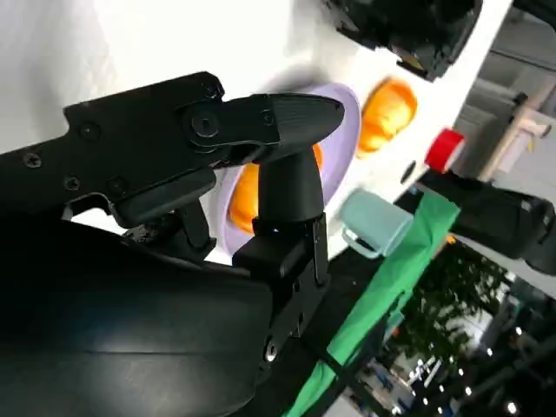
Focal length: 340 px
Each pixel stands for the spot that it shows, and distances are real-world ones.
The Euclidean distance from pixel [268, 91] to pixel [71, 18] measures 14.9 centimetres.
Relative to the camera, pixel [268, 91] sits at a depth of 27.4 centimetres.
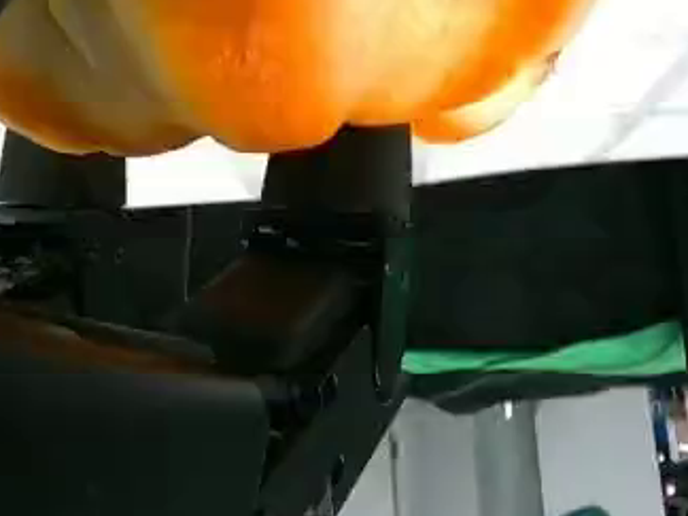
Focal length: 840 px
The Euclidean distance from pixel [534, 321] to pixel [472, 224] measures 9.9 centimetres.
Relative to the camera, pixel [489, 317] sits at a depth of 74.3 centimetres.
